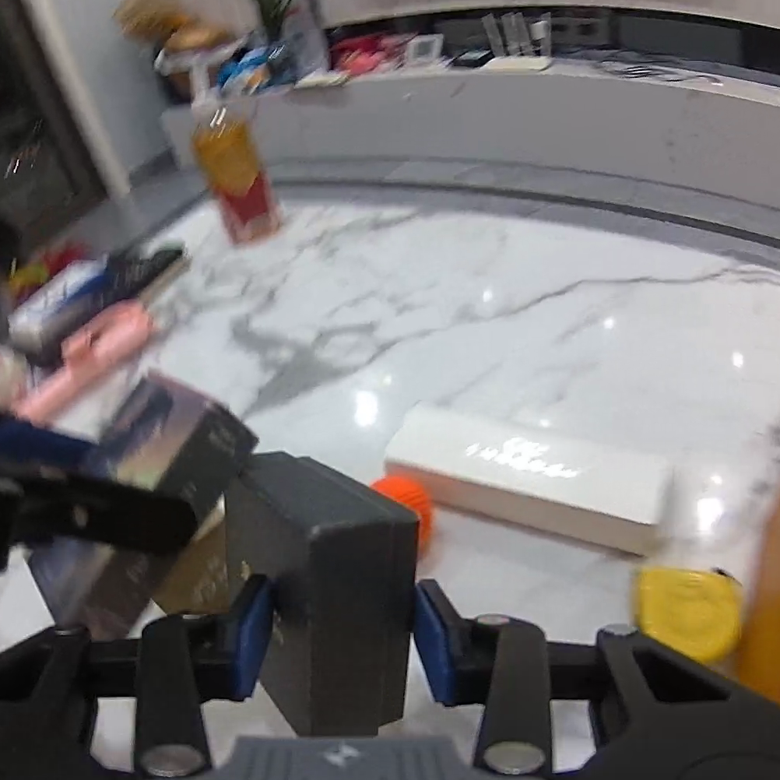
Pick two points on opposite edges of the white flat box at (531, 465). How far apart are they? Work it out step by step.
Real span ≈ 5.4 cm
Edges: (518, 525), (539, 431)
Span in pixels = sqrt((539 - 518)^2 + (525 - 431)^2) = 96 px
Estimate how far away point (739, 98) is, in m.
1.05
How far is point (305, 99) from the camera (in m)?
1.86
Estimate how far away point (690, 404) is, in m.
0.34
